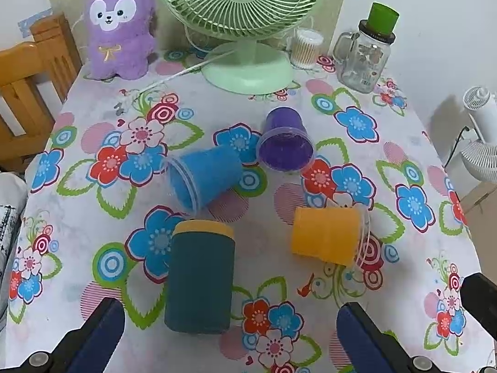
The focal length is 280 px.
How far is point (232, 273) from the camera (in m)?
0.293
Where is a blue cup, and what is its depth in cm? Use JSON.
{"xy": [204, 177], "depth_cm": 31.0}
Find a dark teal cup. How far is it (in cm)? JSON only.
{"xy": [199, 279], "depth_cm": 26.6}
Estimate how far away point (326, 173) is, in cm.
39.4
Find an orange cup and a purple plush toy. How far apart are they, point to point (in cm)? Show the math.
Orange cup: pixel (326, 235), depth: about 28.9 cm
Purple plush toy: pixel (119, 26), depth: about 38.0 cm
Offset across the image: about 46.4 cm
Depth offset = 38.0 - 28.9 = 9.1 cm
Total distance = sqrt(offset across the image^2 + depth offset^2) = sqrt(46.4^2 + 9.1^2) = 47.3 cm
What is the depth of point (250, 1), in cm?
27.1
